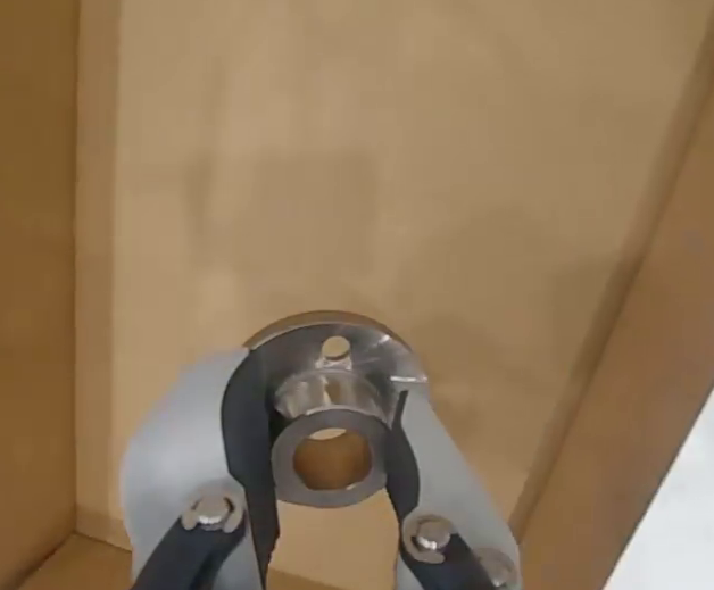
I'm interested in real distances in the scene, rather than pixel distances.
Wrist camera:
The Euclidean distance from pixel x=281, y=125 to pixel x=155, y=368 measures 10.4 centimetres.
Pixel x=111, y=292 sits 20.8 centimetres from the camera.
Pixel x=498, y=558 lies at roughly 8.7 centimetres from the camera.
